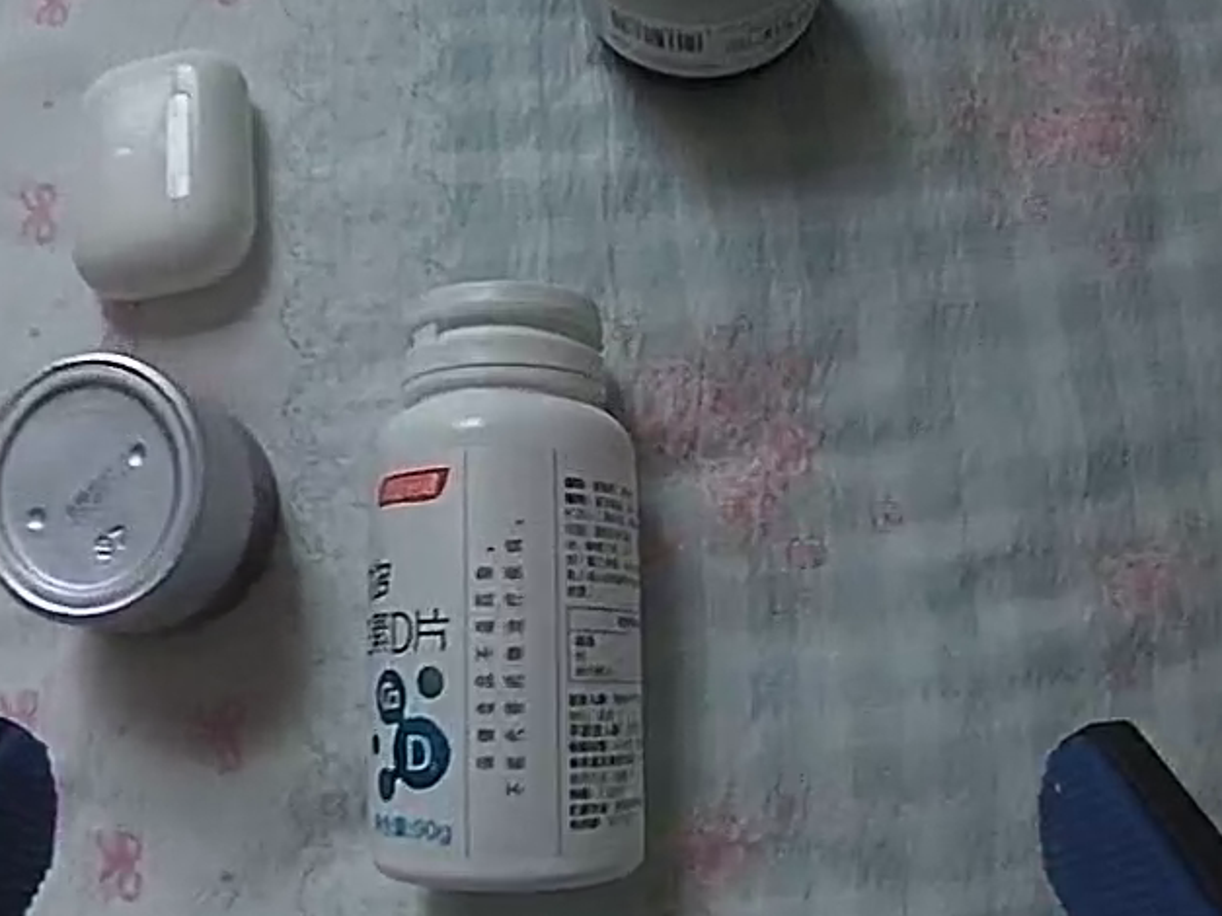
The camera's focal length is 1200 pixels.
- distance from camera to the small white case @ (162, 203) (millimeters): 249
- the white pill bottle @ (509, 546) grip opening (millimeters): 47
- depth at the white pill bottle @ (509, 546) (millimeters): 197
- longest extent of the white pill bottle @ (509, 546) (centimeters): 10.5
